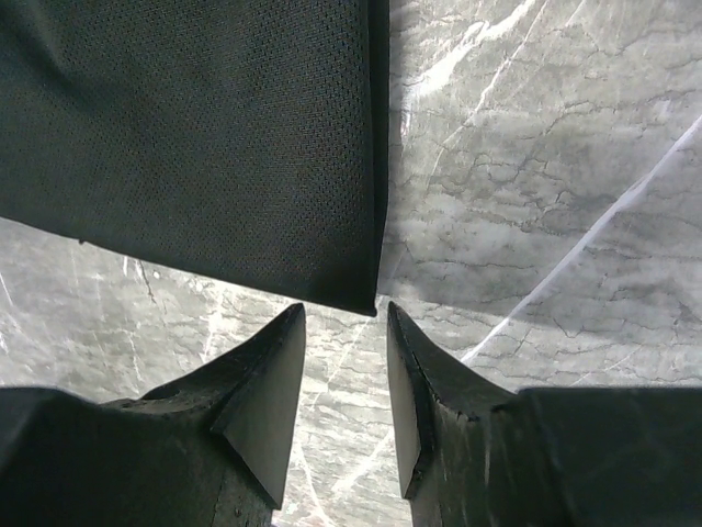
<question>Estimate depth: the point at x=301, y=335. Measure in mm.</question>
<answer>146 mm</answer>
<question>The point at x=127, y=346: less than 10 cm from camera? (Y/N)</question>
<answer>N</answer>
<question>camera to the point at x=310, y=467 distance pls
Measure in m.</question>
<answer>0.268 m</answer>
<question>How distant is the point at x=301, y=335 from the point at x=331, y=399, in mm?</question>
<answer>83 mm</answer>
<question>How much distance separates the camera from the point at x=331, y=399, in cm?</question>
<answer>21.6 cm</answer>
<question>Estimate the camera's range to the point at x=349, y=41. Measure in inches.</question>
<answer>4.3 in</answer>
